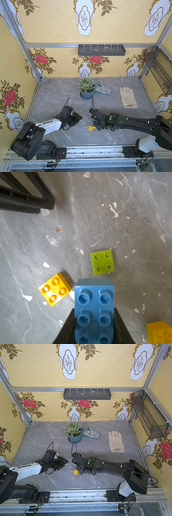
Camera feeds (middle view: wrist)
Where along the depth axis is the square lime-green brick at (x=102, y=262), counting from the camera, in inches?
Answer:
5.6in
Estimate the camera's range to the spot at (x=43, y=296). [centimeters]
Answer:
15.9cm
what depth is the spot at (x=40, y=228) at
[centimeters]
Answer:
16.0cm
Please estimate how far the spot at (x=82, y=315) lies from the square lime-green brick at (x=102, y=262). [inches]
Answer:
3.2in
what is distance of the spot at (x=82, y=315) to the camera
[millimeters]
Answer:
75mm
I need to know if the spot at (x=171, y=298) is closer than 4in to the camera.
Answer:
no
